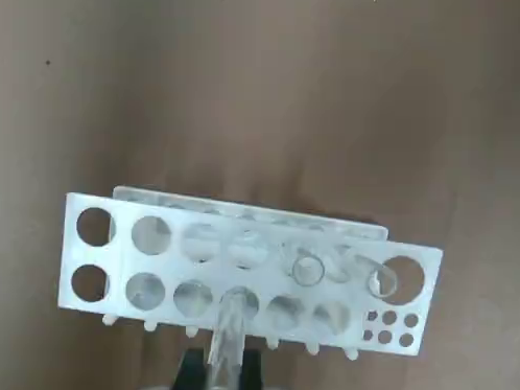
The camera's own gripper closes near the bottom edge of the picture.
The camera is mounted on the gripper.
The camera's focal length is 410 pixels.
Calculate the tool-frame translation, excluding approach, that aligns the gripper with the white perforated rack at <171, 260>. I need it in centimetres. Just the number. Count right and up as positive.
-3.6, 2.8

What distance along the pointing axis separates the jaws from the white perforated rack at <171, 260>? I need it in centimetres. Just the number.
8.1

